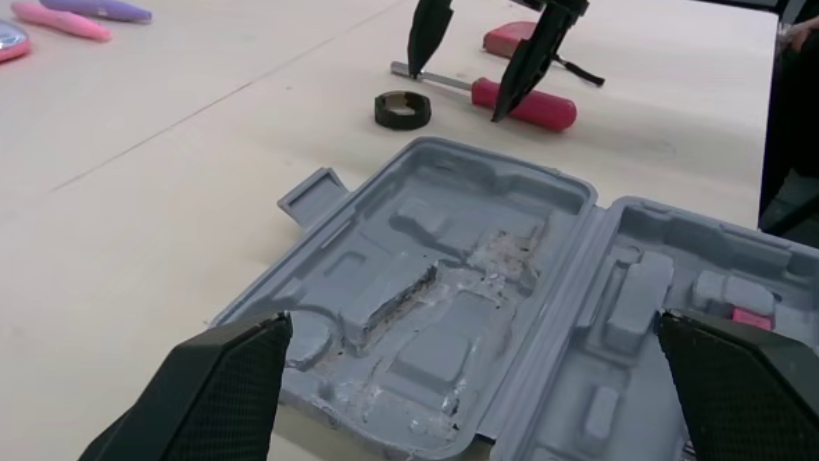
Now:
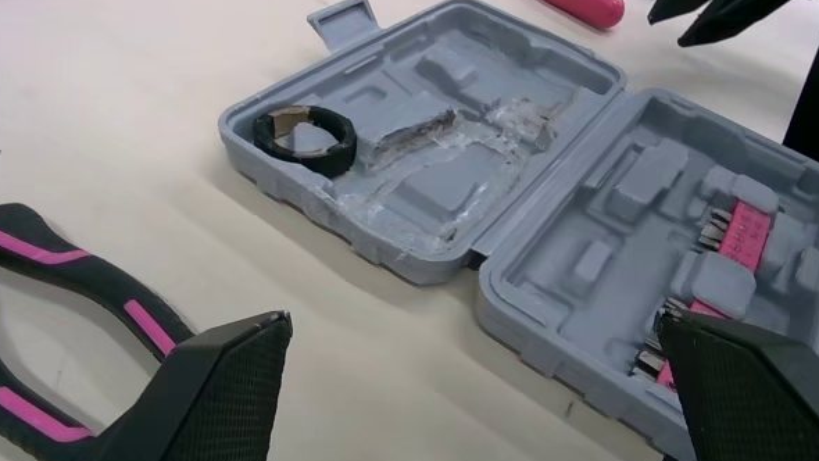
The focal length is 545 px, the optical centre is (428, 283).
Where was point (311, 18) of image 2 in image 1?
[281, 203]
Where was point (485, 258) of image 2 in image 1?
[493, 442]
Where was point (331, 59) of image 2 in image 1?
[306, 238]
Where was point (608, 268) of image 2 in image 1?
[619, 415]
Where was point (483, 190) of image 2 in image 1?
[478, 348]
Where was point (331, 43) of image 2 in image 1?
[304, 222]
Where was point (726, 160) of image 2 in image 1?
[711, 254]
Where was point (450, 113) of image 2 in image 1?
[431, 270]
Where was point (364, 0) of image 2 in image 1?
[329, 171]
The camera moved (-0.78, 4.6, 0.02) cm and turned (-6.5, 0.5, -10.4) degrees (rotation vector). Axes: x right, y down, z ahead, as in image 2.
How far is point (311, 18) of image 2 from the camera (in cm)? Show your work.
In image 1: (281, 203)
Lens distortion: small
Corrected for the turn = (281, 203) rotated by (6.5, -0.5, 10.4) degrees = (295, 112)
Parallax in y = 112 - 18 = 94 px
Pixels from centre = 112 - 283 = -171 px
Depth = (focal length · move down - pixels from centre · move ahead) / parallax = (545 · 4.6 - (-171) · 0.02) / 94 = (2507 - (-3.42)) / 94 = 2510.42 / 94 = 26.7 cm
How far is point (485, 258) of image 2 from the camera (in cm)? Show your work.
In image 1: (493, 442)
Lens distortion: small
Corrected for the turn = (493, 442) rotated by (6.5, -0.5, 10.4) degrees = (463, 385)
Parallax in y = 385 - 258 = 127 px
Pixels from centre = 385 - 283 = 102 px
Depth = (focal length · move down - pixels from centre · move ahead) / parallax = (545 · 4.6 - 102 · 0.02) / 127 = (2507 - 2.04) / 127 = 2504.96 / 127 = 19.7 cm
